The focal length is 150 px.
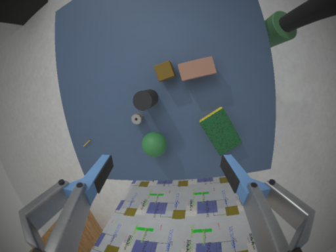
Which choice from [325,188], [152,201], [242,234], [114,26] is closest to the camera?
[114,26]

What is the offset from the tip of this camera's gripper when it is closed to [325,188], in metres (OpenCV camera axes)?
(1.896, 0.715, 0.853)

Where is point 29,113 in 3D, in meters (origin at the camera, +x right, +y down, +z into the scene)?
(-1.735, -0.160, 1.314)

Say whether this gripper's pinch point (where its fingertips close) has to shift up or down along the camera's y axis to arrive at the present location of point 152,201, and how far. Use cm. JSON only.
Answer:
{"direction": "down", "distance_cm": 39.0}

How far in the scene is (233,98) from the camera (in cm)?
36.4

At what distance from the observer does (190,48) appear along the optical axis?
346mm

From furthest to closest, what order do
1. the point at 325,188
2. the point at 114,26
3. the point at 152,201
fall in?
the point at 325,188 → the point at 152,201 → the point at 114,26

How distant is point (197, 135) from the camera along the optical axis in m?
0.407

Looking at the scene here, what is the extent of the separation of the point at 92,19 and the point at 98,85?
225mm

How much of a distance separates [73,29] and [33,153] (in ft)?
6.726

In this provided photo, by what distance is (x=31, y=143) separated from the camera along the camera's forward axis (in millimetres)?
1454

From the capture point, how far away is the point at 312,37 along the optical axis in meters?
0.665

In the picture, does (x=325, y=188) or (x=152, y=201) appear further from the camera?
(x=325, y=188)

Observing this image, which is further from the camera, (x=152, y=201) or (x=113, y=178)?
(x=152, y=201)

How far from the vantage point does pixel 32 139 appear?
4.672 ft

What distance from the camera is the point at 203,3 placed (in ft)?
0.990

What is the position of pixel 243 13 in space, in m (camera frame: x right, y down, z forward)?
(0.202, -0.303, 0.291)

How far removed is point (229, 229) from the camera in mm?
495

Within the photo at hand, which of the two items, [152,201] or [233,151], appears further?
[152,201]

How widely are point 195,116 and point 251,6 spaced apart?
0.366 meters

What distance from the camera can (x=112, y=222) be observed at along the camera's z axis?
0.621 m

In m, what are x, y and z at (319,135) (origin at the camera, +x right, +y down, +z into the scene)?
(1.366, 0.086, 0.869)

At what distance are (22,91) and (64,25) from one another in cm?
172.8

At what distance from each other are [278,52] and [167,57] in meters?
0.965

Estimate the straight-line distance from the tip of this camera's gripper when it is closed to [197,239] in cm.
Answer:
57.7

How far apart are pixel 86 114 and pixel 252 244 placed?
2.533 feet

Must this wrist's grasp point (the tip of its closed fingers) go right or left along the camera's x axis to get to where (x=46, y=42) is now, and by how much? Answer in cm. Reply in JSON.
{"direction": "left", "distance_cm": 126.1}
